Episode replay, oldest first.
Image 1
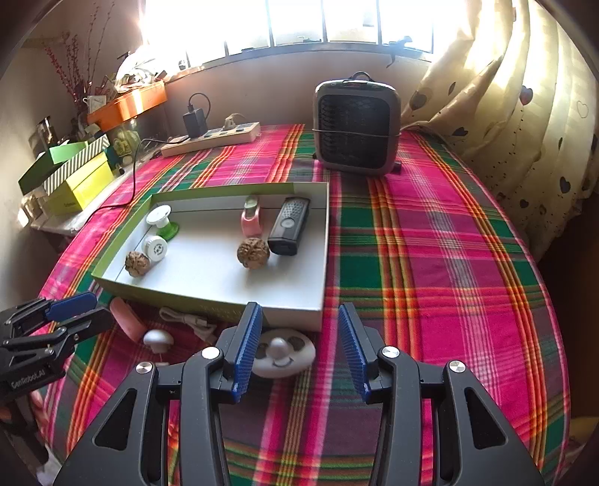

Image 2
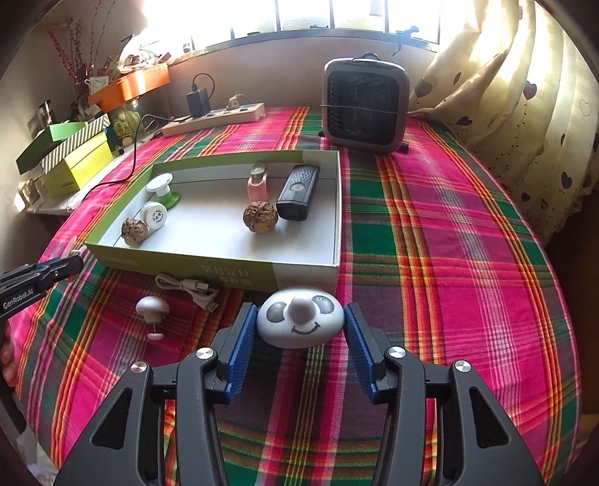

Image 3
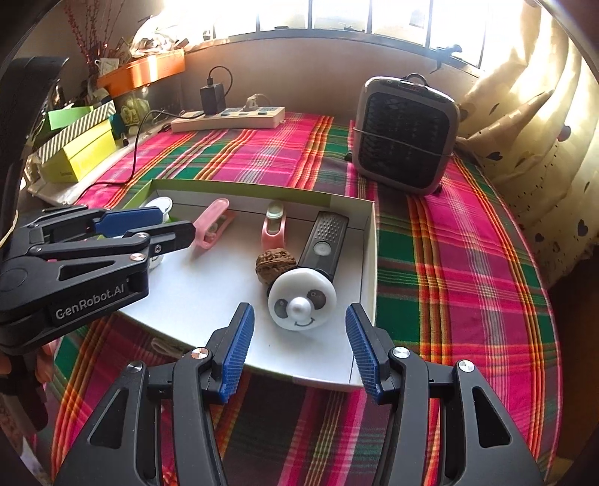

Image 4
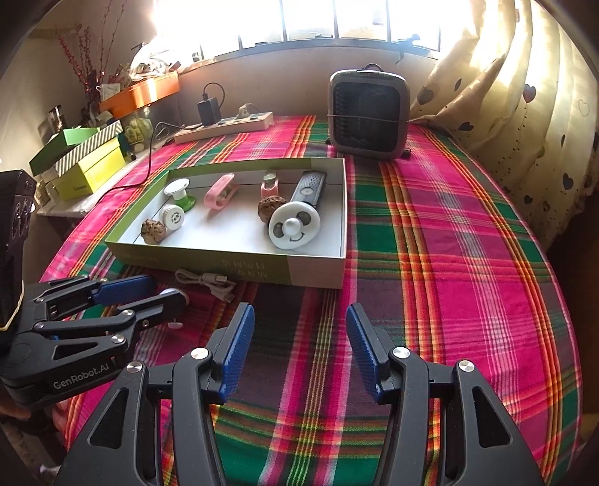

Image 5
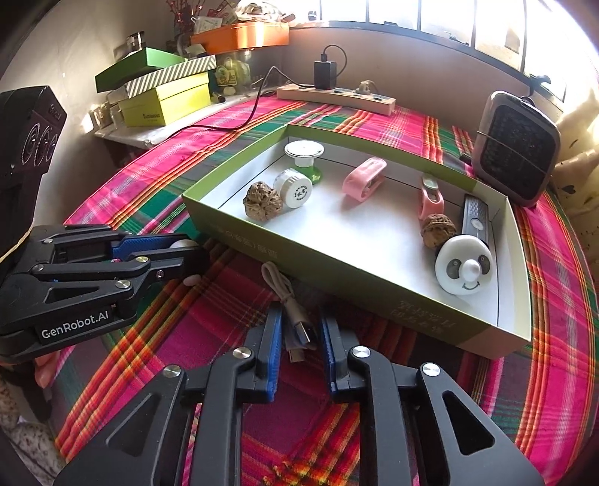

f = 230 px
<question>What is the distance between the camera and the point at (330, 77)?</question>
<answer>Maybe 0.372 metres.</answer>
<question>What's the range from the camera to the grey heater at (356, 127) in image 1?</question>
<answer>0.255 metres or so.</answer>
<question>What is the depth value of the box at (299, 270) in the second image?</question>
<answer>Around 0.130 metres.</answer>
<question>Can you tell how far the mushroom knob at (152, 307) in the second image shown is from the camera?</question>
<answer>The camera is 0.129 metres from the mushroom knob at (152, 307) in the second image shown.</answer>
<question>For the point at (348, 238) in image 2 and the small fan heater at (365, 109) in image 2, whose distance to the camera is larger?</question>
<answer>the small fan heater at (365, 109) in image 2</answer>
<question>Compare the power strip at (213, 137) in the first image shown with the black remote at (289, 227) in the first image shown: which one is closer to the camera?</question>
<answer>The black remote is nearer.</answer>
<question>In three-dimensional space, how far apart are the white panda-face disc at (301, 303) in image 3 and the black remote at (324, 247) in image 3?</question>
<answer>I get 0.050 metres.</answer>
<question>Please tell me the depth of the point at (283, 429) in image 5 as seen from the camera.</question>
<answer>0.088 metres or so.</answer>
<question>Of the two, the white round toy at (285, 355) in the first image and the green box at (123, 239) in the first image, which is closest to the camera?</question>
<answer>It's the white round toy.</answer>
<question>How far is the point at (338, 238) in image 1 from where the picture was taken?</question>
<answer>Its depth is about 0.226 metres.</answer>
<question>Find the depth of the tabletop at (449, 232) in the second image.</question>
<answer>Roughly 0.184 metres.</answer>
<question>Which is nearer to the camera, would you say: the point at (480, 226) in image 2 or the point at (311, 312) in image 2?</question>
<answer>The point at (311, 312) in image 2 sits closer.</answer>
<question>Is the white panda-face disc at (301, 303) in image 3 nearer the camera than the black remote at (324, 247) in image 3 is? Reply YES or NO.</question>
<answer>YES.</answer>
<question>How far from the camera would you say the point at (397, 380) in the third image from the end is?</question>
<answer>0.064 metres or so.</answer>
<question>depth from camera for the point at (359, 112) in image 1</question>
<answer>The depth is 0.241 metres.</answer>
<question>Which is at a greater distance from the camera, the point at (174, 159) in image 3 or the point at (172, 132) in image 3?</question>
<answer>The point at (172, 132) in image 3, I'd say.</answer>
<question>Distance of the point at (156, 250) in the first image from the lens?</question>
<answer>About 0.215 metres.</answer>
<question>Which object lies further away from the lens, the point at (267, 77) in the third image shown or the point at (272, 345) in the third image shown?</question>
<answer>The point at (267, 77) in the third image shown, I'd say.</answer>
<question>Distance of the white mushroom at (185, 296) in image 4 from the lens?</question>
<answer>Estimated at 0.148 metres.</answer>
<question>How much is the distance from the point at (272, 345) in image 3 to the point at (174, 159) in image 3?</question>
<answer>They're about 0.336 metres apart.</answer>
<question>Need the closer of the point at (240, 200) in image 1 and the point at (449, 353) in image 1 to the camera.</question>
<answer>The point at (449, 353) in image 1.</answer>
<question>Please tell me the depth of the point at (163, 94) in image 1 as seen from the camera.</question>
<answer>Somewhere near 0.498 metres.</answer>
